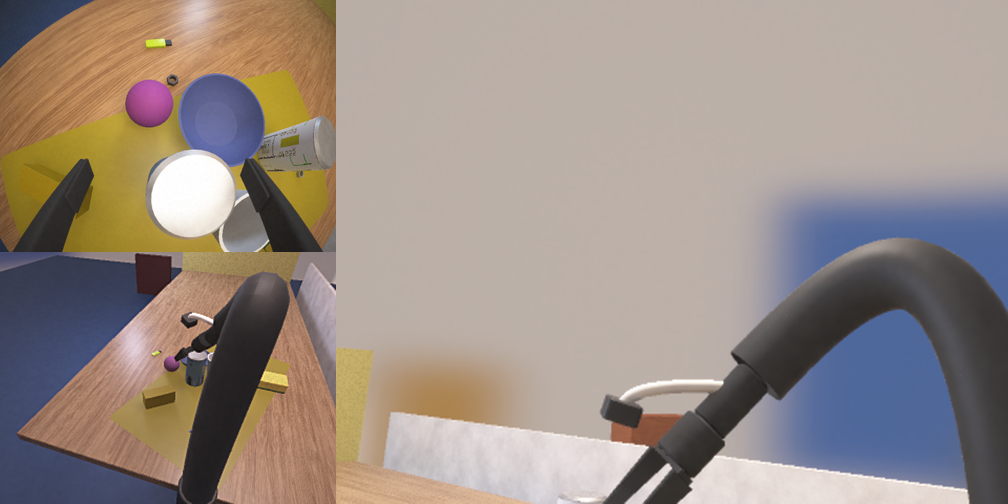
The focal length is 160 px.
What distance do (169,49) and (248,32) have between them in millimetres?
212

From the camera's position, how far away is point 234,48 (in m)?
0.286

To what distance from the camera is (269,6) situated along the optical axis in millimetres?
368

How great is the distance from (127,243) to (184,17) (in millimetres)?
429

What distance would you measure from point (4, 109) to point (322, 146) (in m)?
0.512

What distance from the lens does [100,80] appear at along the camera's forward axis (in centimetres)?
23.9

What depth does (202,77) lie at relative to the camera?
0.704 feet

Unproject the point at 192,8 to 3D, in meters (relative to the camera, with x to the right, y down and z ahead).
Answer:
(0.058, -0.274, 0.305)

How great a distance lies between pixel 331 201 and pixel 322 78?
1.179ft

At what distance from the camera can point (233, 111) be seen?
245mm

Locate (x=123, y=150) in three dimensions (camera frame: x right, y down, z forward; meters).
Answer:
(-0.062, 0.034, 0.218)

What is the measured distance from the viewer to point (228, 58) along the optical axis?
27.7 cm

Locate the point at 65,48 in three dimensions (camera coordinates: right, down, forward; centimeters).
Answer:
(-20.3, -15.2, 24.7)

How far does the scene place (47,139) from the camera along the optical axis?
0.207 meters

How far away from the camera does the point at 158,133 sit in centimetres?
22.9

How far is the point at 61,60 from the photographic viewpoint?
241 millimetres

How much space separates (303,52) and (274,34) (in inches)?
4.87
